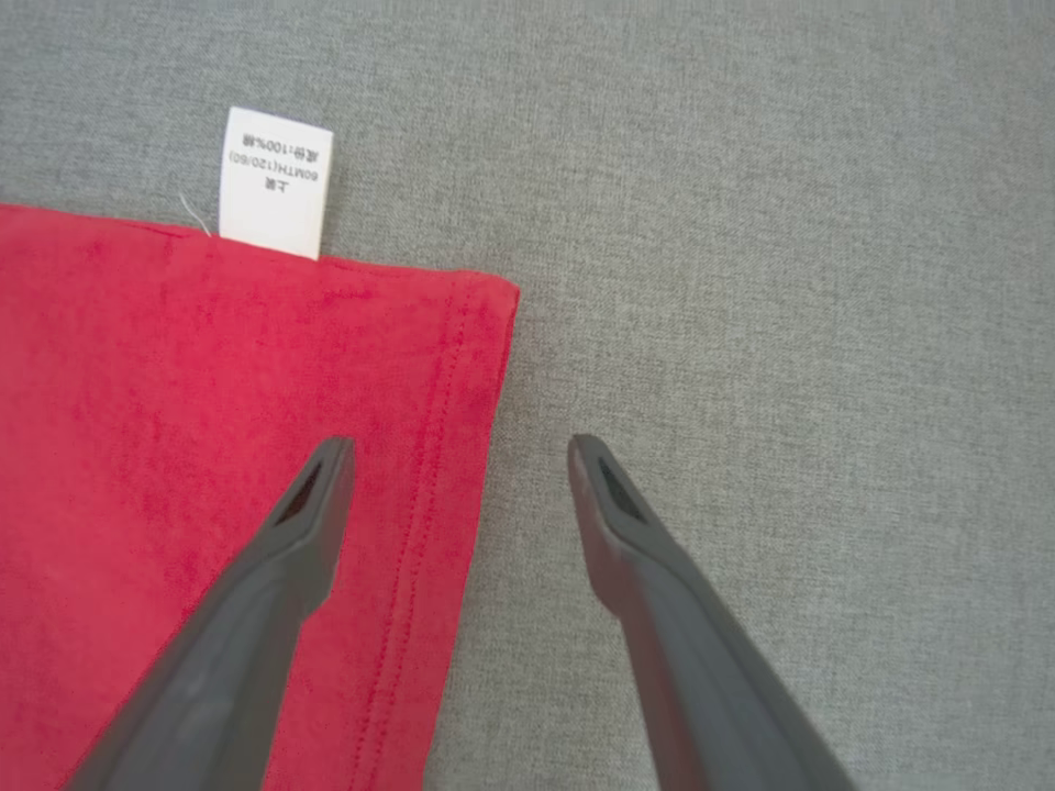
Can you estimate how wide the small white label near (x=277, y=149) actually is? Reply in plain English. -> Best guess: 0.025m.
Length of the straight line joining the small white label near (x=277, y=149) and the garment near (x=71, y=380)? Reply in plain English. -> They're about 0.079m apart.
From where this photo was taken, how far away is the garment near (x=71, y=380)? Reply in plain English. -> Somewhere near 0.136m.
